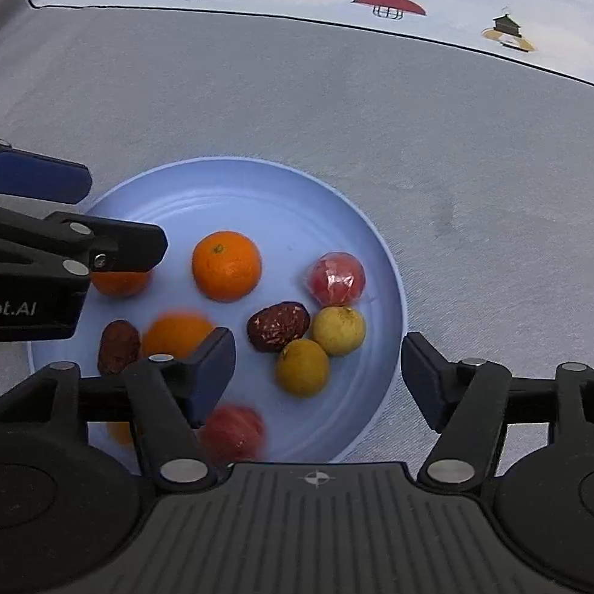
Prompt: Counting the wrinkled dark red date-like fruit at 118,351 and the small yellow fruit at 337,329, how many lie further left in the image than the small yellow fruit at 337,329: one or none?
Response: one

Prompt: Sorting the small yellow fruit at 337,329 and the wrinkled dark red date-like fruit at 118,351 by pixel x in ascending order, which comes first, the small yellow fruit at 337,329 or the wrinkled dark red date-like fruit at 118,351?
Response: the wrinkled dark red date-like fruit

